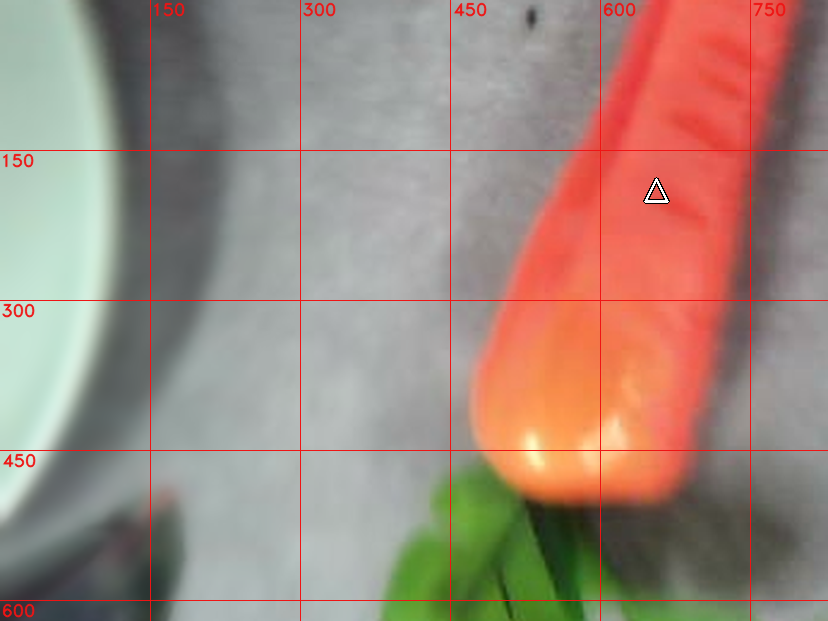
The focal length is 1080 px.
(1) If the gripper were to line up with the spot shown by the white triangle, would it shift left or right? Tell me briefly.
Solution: Right, that's it.
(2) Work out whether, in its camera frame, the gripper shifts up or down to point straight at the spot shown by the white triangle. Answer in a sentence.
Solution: Move the hand up.
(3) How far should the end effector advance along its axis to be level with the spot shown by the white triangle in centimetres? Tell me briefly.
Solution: About 6.9 cm along the axis.
